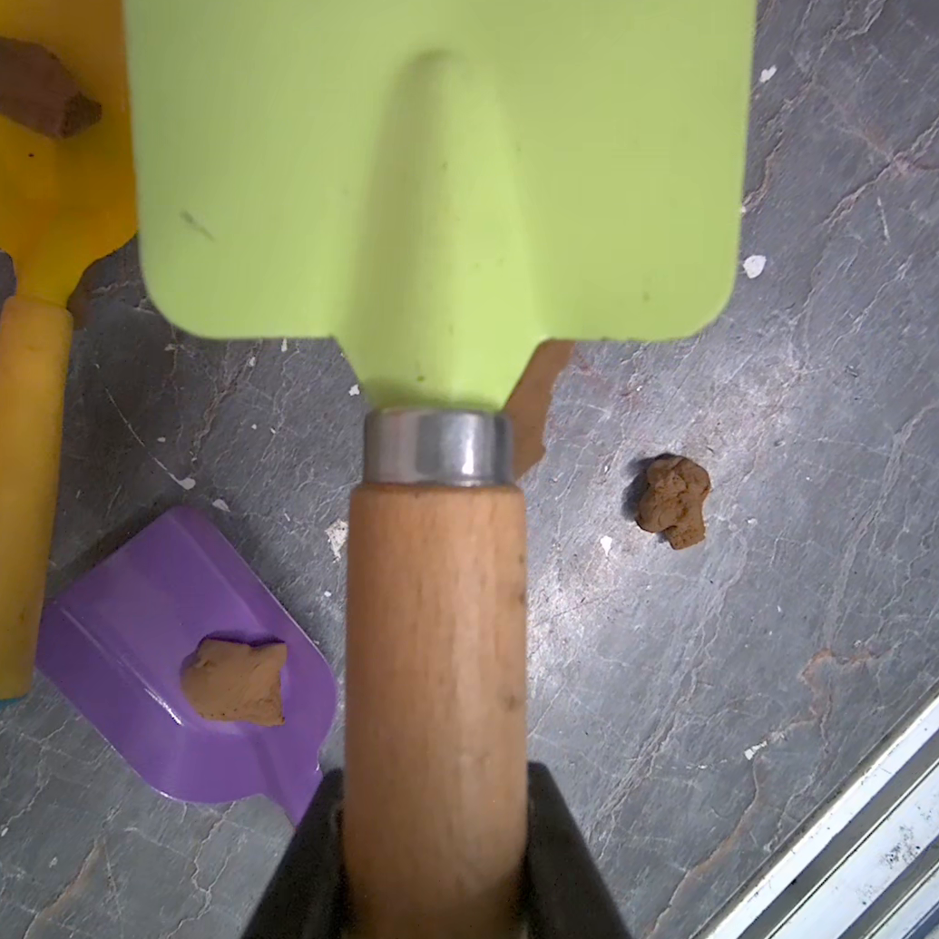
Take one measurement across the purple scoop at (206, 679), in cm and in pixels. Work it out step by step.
Actual span ≈ 6.5 cm
Edge pixels: (124, 758), (282, 607)
Span in the image = √((282 − 124)² + (758 − 607)²) = 219 px
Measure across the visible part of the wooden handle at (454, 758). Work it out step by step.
Actual span ≈ 1.9 cm
Edge pixels: (347, 758), (525, 758)
Span in the image = 525 − 347 = 178 px
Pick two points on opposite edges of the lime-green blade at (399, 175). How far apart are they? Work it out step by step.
Actual span ≈ 7.1 cm
Edge pixels: (136, 175), (742, 175)
Span in the image = 742 − 136 = 606 px
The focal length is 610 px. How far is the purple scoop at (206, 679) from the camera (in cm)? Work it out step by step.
Depth = focal length × actual span ÷ span in the image = 610 × 6.5 ÷ 219 = 18.1 cm
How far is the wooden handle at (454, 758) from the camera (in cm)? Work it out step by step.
Depth = focal length × actual span ÷ span in the image = 610 × 1.9 ÷ 178 = 6.5 cm
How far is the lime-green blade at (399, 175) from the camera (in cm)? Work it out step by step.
Depth = focal length × actual span ÷ span in the image = 610 × 7.1 ÷ 606 = 7.1 cm
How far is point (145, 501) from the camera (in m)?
0.194
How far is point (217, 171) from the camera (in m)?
0.071
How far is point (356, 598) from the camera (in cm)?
6.8
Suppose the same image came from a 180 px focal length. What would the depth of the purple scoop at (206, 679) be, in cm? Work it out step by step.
Depth = focal length × actual span ÷ span in the image = 180 × 6.5 ÷ 219 = 5.3 cm
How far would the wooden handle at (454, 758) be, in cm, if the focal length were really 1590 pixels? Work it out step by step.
Depth = focal length × actual span ÷ span in the image = 1590 × 1.9 ÷ 178 = 17.0 cm
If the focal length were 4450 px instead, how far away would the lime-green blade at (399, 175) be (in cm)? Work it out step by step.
Depth = focal length × actual span ÷ span in the image = 4450 × 7.1 ÷ 606 = 52.1 cm
